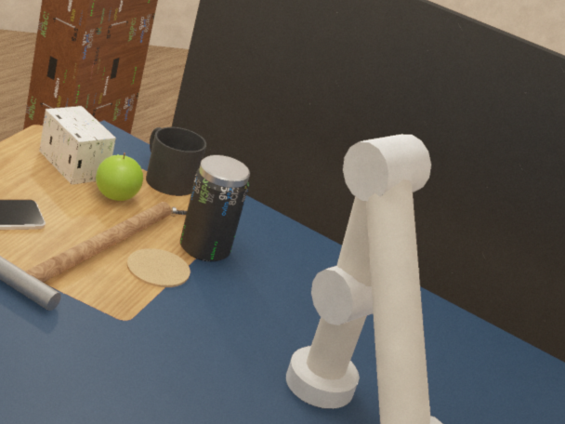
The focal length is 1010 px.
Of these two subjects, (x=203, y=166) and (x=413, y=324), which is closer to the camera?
(x=413, y=324)

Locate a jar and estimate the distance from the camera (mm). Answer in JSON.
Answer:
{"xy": [215, 208], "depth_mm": 1467}

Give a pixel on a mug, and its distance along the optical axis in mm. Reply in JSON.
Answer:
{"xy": [174, 164], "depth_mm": 1636}

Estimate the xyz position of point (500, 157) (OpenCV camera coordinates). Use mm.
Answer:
(377, -94, 1763)

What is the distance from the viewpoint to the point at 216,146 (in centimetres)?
205.7

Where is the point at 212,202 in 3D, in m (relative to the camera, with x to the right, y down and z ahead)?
(-0.102, -0.014, 1.463)

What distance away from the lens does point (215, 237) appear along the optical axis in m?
1.492

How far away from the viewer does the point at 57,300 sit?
1.320 m

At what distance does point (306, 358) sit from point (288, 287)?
21.5 centimetres

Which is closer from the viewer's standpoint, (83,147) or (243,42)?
(83,147)

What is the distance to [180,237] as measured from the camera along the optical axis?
1.532 metres

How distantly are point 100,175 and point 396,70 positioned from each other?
577 mm

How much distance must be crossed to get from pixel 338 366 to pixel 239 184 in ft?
1.067

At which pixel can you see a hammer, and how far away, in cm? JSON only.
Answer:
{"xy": [70, 258], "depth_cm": 139.3}

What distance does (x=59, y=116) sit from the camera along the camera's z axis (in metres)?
1.629

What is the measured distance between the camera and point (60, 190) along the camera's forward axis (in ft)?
5.210

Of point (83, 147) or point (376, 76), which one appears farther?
point (376, 76)

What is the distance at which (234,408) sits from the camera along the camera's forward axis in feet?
4.091

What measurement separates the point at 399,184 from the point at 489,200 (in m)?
0.690

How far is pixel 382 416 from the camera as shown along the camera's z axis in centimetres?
108.5
